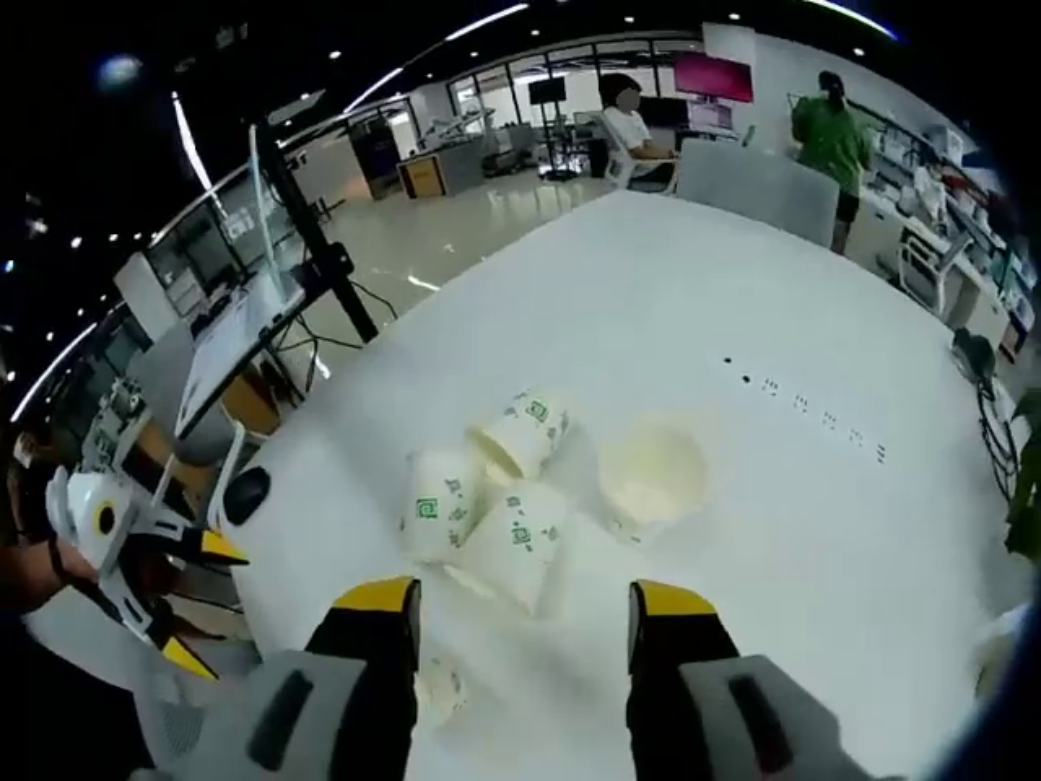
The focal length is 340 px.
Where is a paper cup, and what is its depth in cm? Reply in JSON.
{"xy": [522, 438], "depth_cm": 26.2}
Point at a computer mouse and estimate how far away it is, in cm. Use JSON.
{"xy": [248, 488], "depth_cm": 35.0}
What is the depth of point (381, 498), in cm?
32.8
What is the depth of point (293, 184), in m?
0.350
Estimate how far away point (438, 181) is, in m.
3.546
